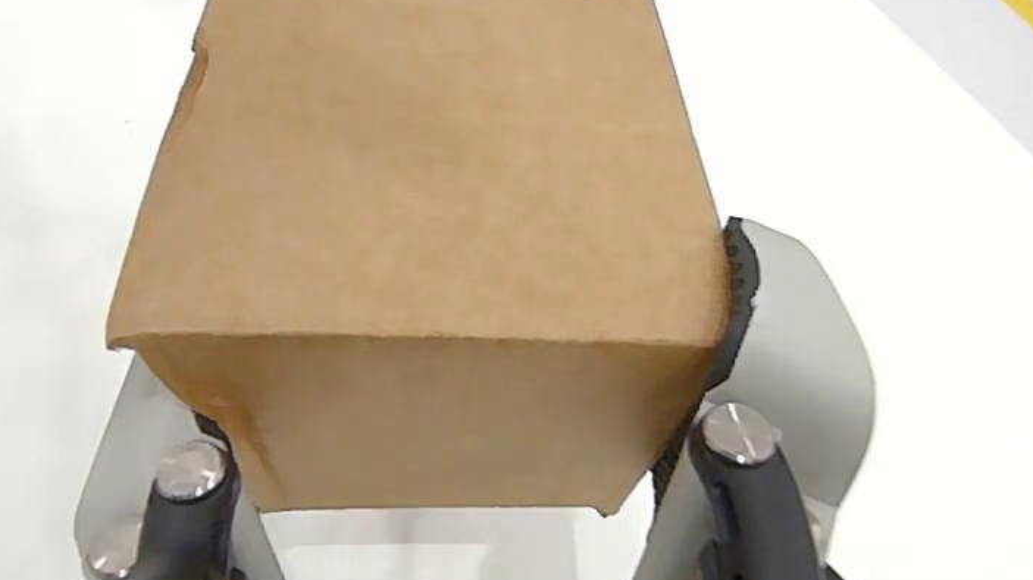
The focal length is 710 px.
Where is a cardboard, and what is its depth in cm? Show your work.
Pixel: (428, 257)
Edges: (136, 223), (725, 268)
Size in pixels = √((725 - 136)² + (268 - 223)²) = 591 px
True size ≈ 8.0 cm
Distance from the camera = focal length · true size / size in pixels = 710 · 8.0 / 591 = 9.6 cm
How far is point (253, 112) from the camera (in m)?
0.106
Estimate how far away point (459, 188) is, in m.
0.102
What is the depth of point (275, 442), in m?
0.107
